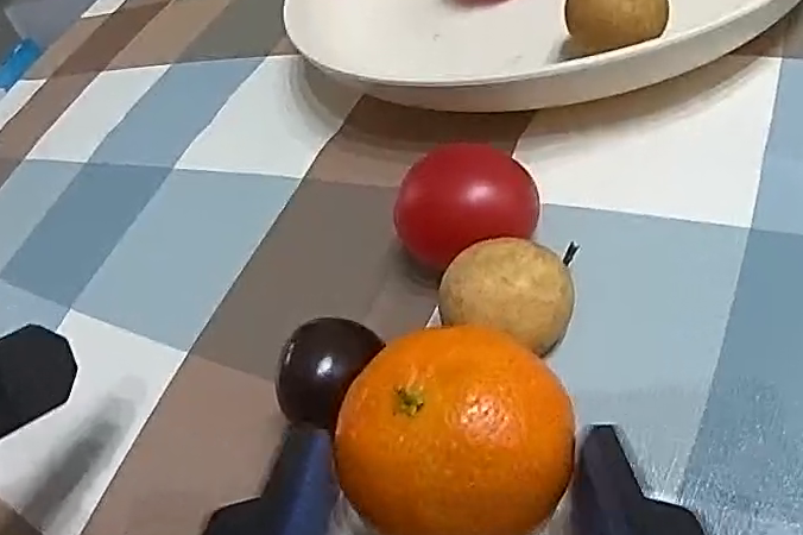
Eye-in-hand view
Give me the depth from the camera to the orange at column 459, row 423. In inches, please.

~4.4 in

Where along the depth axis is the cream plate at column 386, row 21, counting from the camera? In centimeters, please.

~26.0 cm

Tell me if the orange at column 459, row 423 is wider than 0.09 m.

no

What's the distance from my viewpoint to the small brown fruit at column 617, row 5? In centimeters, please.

~18.3 cm

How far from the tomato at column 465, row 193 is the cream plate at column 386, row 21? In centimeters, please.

~13.0 cm

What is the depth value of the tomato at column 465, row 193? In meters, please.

~0.157 m

